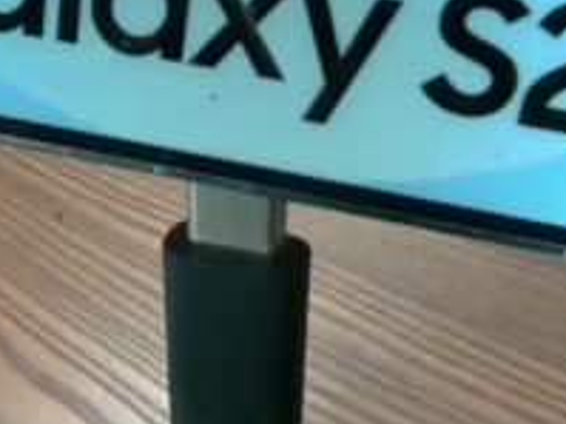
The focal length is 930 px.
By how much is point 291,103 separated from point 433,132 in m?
0.01

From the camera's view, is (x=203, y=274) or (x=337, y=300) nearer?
(x=203, y=274)

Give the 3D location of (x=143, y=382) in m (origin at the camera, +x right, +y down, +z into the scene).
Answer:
(-0.068, 0.083, 0.449)

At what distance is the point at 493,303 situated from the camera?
35.7 cm

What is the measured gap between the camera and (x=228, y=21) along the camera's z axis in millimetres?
64

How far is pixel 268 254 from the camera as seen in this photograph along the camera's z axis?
8.2cm

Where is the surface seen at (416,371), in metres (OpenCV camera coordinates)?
(0.053, 0.063, 0.374)

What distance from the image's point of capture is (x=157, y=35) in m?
0.07

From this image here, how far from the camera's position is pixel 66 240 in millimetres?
480

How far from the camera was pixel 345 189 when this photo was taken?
0.218ft

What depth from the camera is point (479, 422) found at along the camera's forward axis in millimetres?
360

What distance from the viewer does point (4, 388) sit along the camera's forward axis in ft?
1.66

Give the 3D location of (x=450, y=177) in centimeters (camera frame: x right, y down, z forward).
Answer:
(1.2, -0.2, 6.5)

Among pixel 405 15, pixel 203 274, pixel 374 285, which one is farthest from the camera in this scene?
pixel 374 285

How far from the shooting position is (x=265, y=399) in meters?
0.09

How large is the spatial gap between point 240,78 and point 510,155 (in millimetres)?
19

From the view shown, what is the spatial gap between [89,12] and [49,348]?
17.40 inches

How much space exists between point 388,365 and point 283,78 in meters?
0.33

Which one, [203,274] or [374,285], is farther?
[374,285]

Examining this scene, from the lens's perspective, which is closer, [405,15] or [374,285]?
[405,15]

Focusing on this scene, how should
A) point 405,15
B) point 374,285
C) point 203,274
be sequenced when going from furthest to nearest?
point 374,285 → point 203,274 → point 405,15

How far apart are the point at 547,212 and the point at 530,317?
0.976 ft
